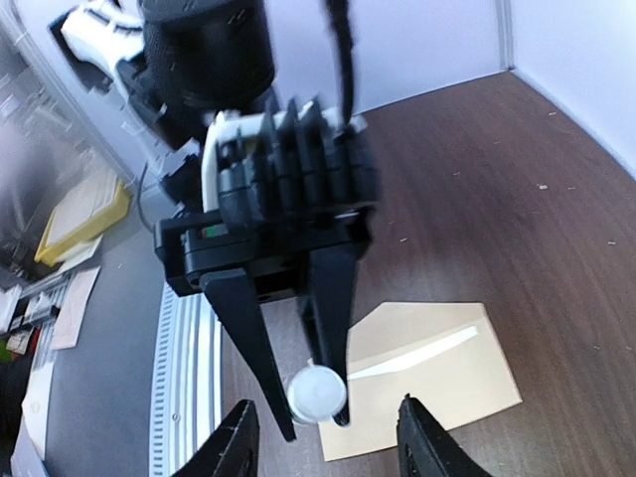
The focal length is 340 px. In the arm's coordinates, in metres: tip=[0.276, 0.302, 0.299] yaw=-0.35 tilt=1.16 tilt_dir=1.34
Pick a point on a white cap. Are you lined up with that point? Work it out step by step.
White cap: pixel (316, 392)
Spot straight below the gripper: (339, 424)
Offset right in the picture ≈ -0.006 m
Offset up in the picture ≈ 0.012 m
Picture right, in the arm's axes = (cos(yaw), sin(yaw)) = (cos(-0.35), sin(-0.35)) = (0.939, -0.343)
Picture up, in the arm's axes = (-sin(yaw), cos(yaw)) = (0.343, 0.939)
Move = offset right × picture right + offset up × picture up = -0.006 × (0.939, -0.343) + 0.012 × (0.343, 0.939) = (-0.002, 0.013) m
Target = tip + move = (0.276, 0.302) + (-0.002, 0.013) = (0.274, 0.315) m
Distance to move = √((-0.002)² + 0.013²) = 0.013 m
Lined up (within 0.02 m)? 0.013 < 0.02, so yes
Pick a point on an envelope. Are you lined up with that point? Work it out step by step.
Envelope: pixel (435, 353)
Spot straight below the gripper: (339, 424)
Offset right in the picture ≈ 0.052 m
Offset up in the picture ≈ 0.117 m
Picture right, in the arm's axes = (cos(yaw), sin(yaw)) = (cos(-0.35), sin(-0.35)) = (0.939, -0.343)
Picture up, in the arm's axes = (-sin(yaw), cos(yaw)) = (0.343, 0.939)
Move = offset right × picture right + offset up × picture up = 0.052 × (0.939, -0.343) + 0.117 × (0.343, 0.939) = (0.089, 0.092) m
Target = tip + move = (0.276, 0.302) + (0.089, 0.092) = (0.365, 0.394) m
Distance to move = √(0.089² + 0.092²) = 0.128 m
Lined up (within 0.02 m)? 0.128 ≥ 0.02, so no
